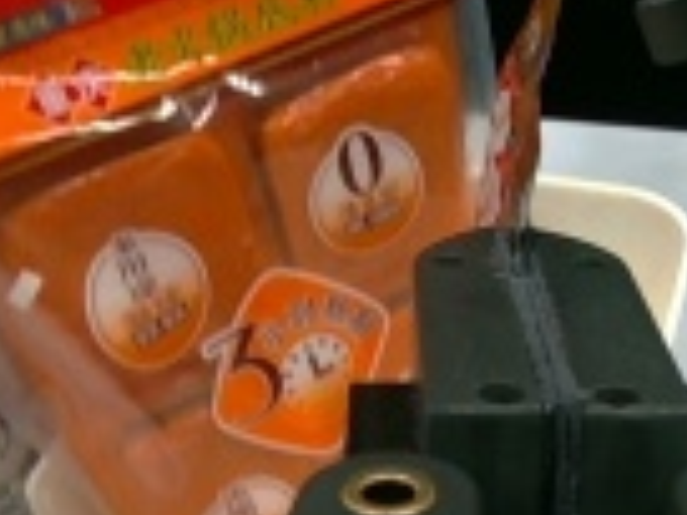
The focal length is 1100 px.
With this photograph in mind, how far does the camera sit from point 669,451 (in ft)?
0.273

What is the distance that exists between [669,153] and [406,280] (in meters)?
0.234

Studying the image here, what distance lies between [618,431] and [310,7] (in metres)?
0.223

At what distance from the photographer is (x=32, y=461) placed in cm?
34.3

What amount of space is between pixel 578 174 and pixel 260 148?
24.8cm

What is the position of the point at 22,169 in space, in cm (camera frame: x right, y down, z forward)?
(-7.3, -2.0, 26.4)

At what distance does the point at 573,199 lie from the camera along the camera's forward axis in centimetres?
34.8

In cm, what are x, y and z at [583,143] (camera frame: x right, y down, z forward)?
(11.5, -5.4, 52.4)

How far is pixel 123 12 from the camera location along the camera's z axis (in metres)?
0.270

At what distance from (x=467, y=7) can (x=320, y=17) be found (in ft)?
0.156

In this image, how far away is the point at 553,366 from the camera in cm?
9.3

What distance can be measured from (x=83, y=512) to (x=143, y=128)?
113mm

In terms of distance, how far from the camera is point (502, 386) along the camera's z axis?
0.090 m

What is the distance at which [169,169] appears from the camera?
0.922 feet

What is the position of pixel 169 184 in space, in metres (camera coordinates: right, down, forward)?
(-0.043, -0.018, 0.282)

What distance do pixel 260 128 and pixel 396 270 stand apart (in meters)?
0.062

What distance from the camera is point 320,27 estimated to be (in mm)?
292

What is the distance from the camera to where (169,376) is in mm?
293
